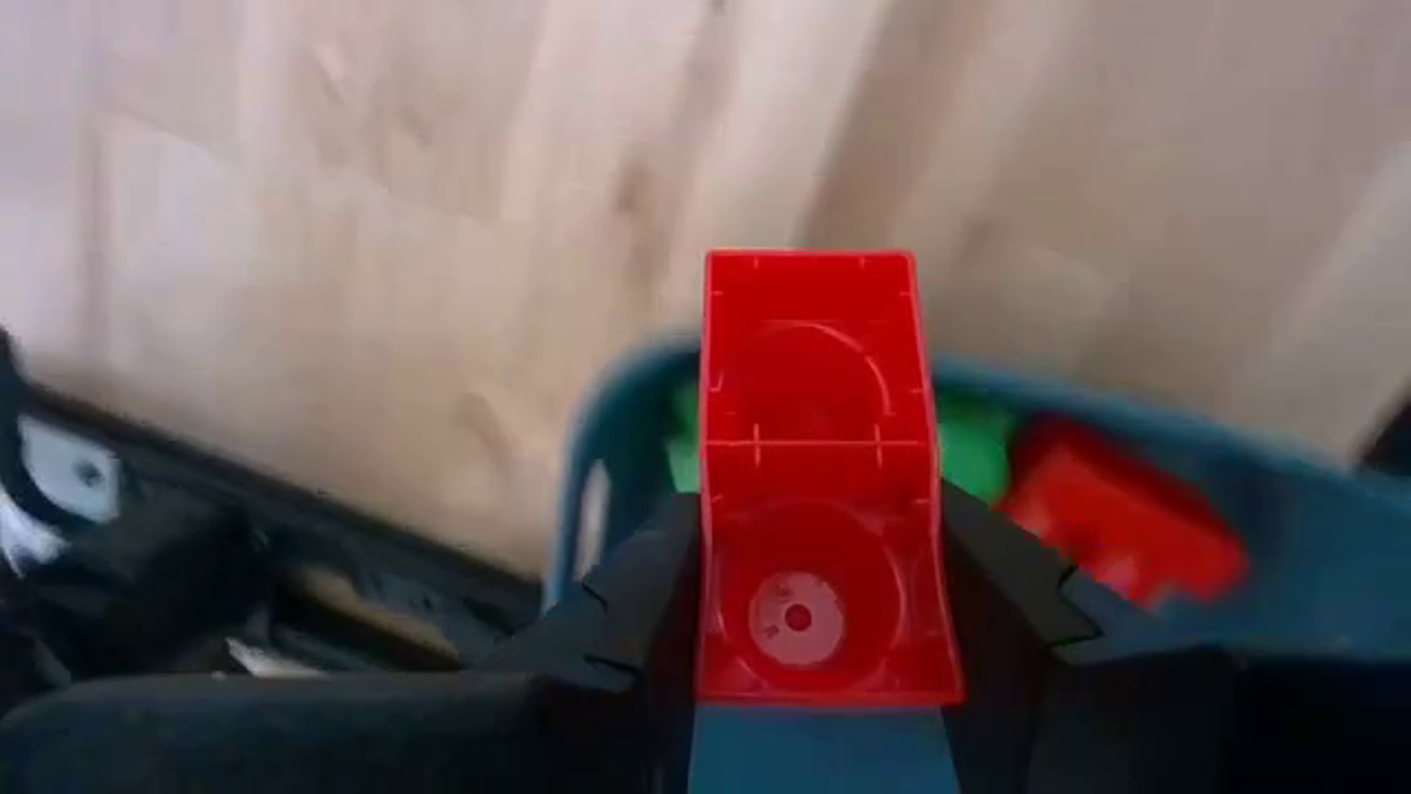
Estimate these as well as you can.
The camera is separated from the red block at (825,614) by 9.4 cm.
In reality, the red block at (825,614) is 3.2 cm wide.
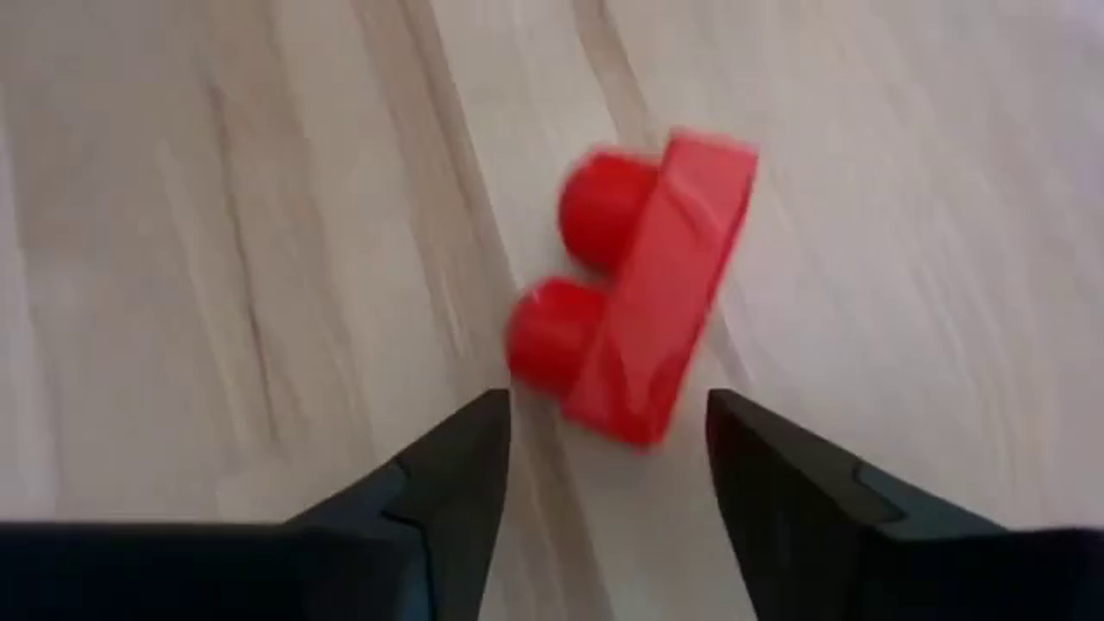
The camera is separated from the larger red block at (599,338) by 10.9 cm.
